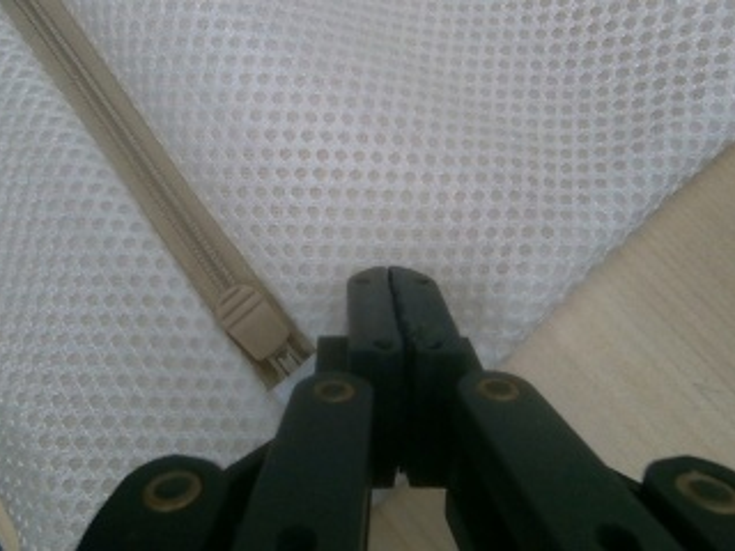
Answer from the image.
what is distance of the zipper slider near x=249, y=317 to the camera
Answer:
0.098 meters
Estimate how far from the lens the spot at pixel x=543, y=308 is.
Answer:
0.099 meters
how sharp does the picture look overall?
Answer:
it's a bit soft and grainy, but you can still make things out.
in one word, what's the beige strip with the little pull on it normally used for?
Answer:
fastening
Tell me the distance from the viewpoint to the spot at pixel x=536, y=237.
Answer:
0.099 meters
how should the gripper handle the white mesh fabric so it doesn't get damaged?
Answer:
pinch it gently, don't snag it
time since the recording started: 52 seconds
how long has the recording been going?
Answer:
52 seconds
